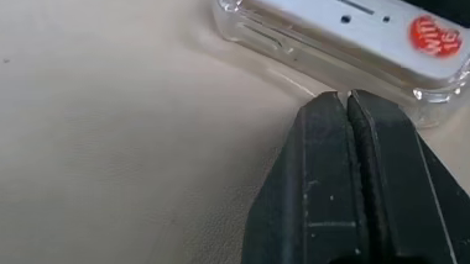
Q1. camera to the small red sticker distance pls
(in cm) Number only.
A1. 10.4

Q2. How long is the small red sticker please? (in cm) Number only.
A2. 1.1

